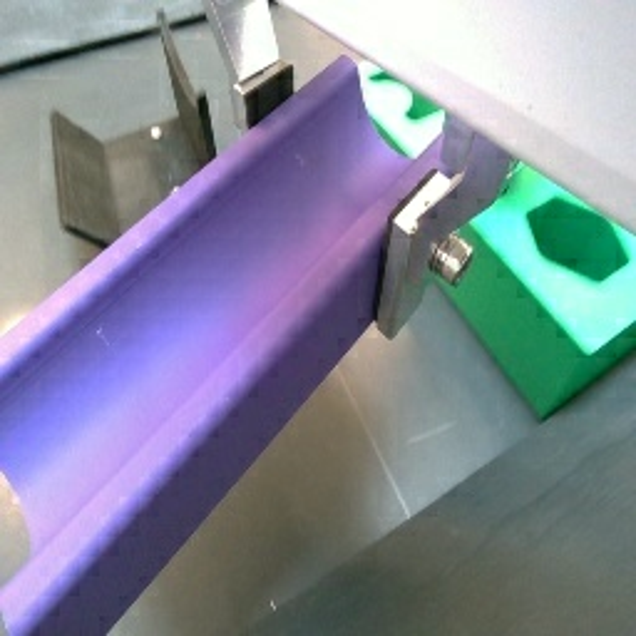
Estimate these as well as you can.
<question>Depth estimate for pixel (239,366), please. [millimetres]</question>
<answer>Approximately 101 mm</answer>
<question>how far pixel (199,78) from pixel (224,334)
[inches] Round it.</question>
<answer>Approximately 14 in</answer>
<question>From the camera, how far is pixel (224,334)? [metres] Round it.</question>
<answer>Approximately 0.12 m</answer>
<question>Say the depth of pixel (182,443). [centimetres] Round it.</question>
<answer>Approximately 9 cm</answer>
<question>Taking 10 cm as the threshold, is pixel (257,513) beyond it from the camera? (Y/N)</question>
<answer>Y</answer>
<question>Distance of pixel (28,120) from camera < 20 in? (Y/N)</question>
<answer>Y</answer>
